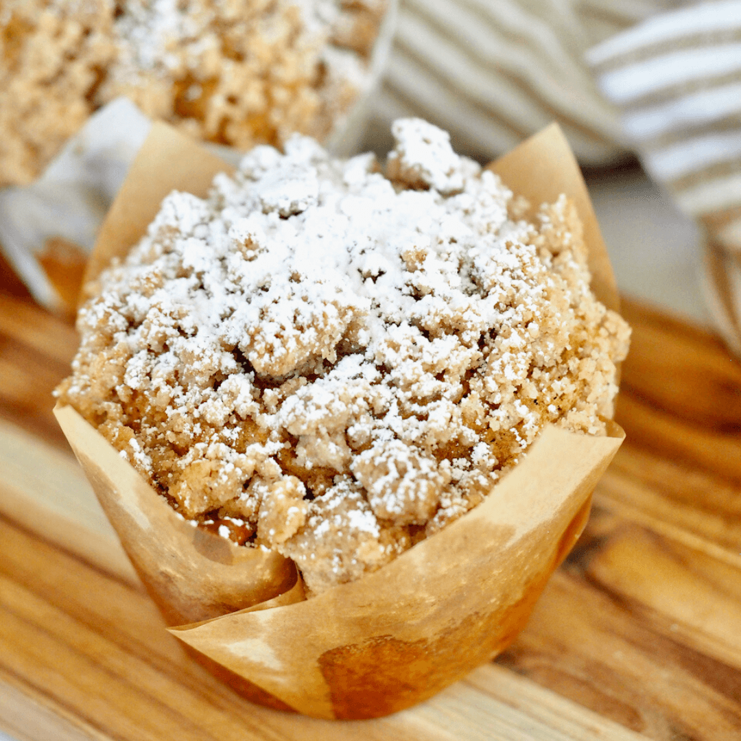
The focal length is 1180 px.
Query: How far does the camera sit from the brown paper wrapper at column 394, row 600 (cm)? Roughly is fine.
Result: Roughly 16 cm.
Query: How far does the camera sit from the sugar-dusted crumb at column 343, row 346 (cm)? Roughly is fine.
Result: Roughly 17 cm.
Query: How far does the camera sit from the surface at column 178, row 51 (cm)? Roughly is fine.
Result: Roughly 22 cm.
